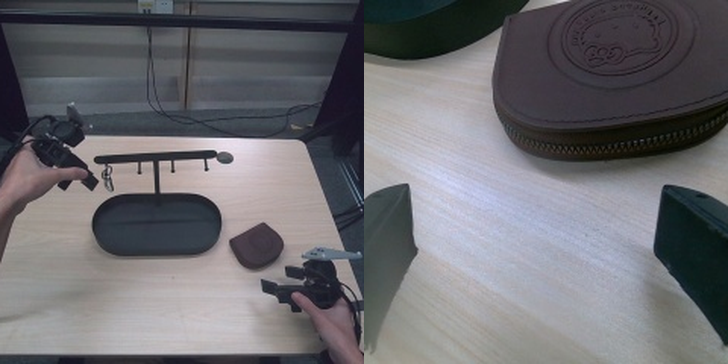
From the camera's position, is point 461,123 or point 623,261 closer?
point 623,261

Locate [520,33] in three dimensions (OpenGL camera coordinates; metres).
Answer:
(-0.013, 0.072, -0.160)

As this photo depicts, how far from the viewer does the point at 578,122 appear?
0.13 meters

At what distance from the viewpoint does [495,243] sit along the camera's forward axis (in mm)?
141

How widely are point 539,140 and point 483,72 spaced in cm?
7.8

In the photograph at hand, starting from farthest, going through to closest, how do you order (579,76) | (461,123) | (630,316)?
(461,123) > (579,76) > (630,316)

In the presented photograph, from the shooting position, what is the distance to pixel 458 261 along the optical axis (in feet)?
0.46

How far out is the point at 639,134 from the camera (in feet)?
0.43

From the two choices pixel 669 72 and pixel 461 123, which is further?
pixel 461 123

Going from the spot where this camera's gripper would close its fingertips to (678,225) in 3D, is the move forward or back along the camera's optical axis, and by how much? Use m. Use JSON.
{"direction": "back", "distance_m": 0.023}

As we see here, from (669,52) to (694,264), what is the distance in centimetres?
9.1

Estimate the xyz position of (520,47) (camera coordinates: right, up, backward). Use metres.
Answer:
(-0.012, 0.063, -0.155)

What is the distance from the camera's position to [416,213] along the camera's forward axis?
15.5 centimetres

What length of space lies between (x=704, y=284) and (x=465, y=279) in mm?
91

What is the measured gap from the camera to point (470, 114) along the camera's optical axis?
17.8cm

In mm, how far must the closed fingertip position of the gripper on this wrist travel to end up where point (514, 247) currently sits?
34

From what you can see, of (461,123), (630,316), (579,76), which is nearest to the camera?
(630,316)

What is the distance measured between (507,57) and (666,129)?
7.8cm

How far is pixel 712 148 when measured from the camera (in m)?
0.14

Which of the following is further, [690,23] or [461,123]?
[461,123]

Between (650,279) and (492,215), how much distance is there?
0.07 m

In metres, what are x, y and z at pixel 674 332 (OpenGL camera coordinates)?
(0.042, -0.050, -0.116)

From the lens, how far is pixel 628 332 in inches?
4.63

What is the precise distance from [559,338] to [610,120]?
3.24 inches

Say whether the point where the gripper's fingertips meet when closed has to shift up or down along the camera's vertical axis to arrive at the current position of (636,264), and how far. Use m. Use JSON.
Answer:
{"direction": "down", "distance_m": 0.024}

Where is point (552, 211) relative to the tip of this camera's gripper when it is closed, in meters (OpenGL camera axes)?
(0.008, -0.006, -0.031)

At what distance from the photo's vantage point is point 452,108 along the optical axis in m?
0.18
